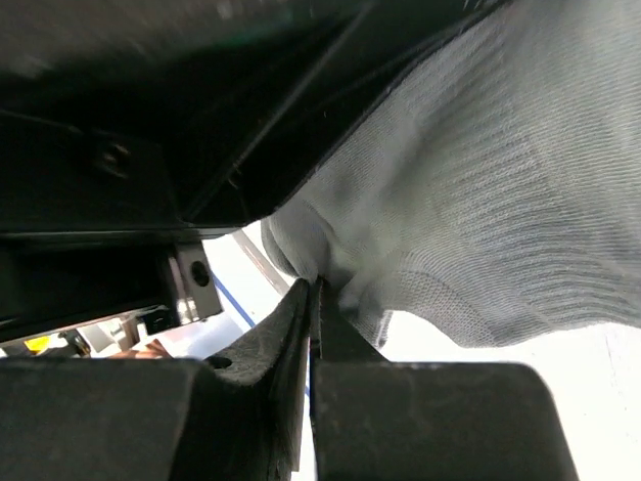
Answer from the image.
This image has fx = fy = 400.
Q1. how far is it point column 165, row 171 to the socks at column 494, row 190
Use inches.
A1. About 2.7 inches apart.

Q2. how far is it point column 299, row 247 to point column 573, row 271
Use inches.
A2. About 3.3 inches apart.

Q3. how far is it point column 138, row 301 to point column 563, row 224
Use inches.
A3. About 3.7 inches apart.

